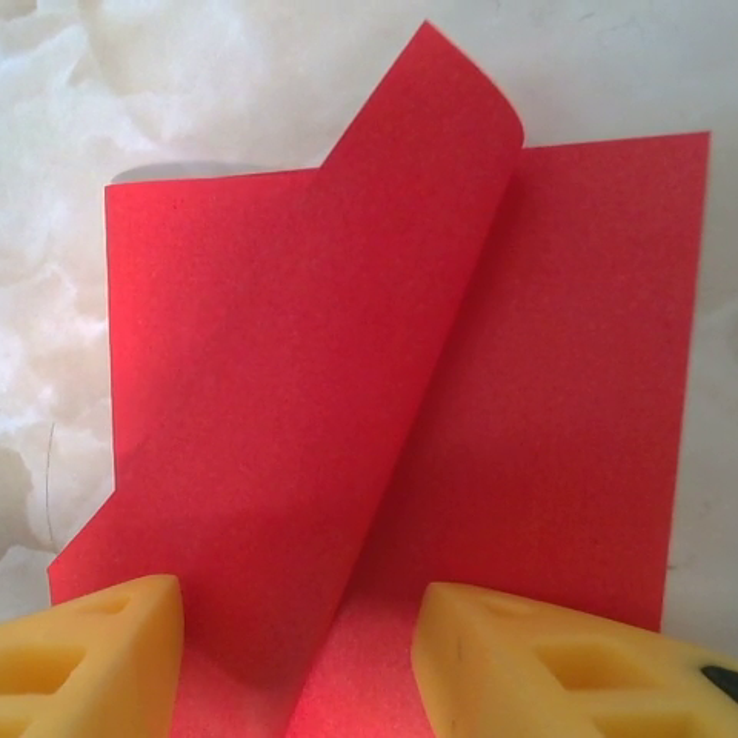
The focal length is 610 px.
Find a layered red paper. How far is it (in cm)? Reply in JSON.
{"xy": [402, 357], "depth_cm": 8.2}
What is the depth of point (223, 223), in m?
0.10
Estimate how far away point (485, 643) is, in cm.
7.0
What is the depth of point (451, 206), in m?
0.08
